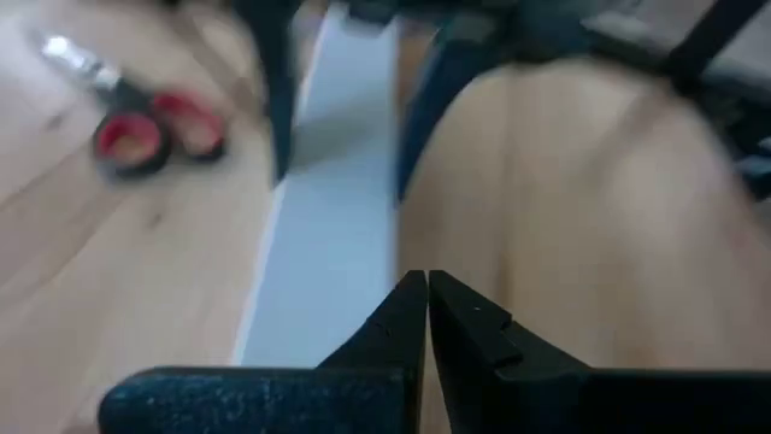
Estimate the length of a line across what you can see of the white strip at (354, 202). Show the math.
Actual size ~ 5.2 cm
Opposite edges: (284, 183), (394, 213)
Size in the image = sqrt((394 - 284)**2 + (213 - 183)**2) = 114 px
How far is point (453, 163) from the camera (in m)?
0.296
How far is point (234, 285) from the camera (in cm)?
19.4
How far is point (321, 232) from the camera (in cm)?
16.8
